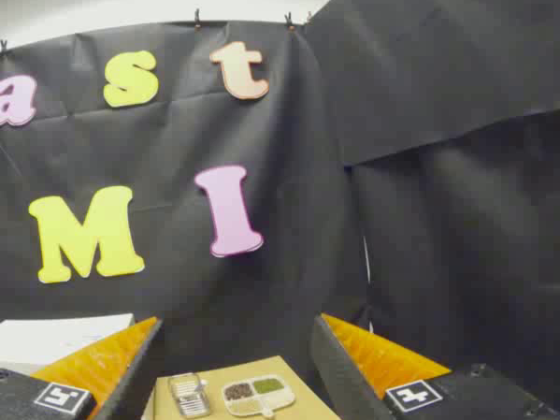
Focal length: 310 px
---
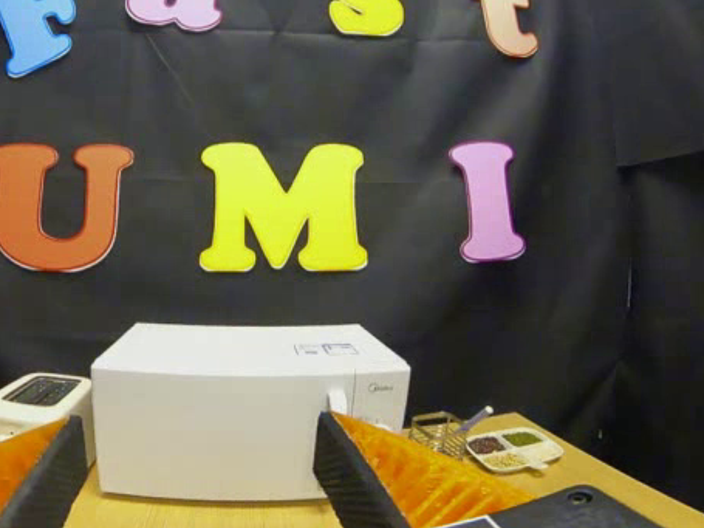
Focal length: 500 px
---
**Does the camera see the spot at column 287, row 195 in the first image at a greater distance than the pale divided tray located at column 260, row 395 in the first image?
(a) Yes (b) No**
a

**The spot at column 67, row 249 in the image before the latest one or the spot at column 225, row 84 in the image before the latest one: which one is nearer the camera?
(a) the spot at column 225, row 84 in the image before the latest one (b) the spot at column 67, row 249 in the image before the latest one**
b

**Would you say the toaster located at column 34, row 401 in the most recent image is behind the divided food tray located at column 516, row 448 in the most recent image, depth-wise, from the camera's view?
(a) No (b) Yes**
a

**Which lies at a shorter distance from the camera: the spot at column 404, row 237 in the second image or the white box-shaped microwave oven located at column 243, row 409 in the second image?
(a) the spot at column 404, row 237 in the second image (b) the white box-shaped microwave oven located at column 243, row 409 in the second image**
b

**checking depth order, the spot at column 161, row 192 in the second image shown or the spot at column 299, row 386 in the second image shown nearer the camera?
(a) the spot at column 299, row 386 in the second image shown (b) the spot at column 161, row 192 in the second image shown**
a

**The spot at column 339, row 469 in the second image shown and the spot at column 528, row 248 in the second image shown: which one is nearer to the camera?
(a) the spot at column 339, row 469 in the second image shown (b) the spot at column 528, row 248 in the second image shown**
a

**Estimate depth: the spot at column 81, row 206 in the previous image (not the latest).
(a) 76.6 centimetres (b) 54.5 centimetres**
a

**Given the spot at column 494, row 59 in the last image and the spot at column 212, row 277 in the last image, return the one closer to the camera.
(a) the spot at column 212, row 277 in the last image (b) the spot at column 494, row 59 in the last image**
a

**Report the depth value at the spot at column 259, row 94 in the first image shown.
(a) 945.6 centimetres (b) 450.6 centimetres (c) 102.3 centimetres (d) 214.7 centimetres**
c

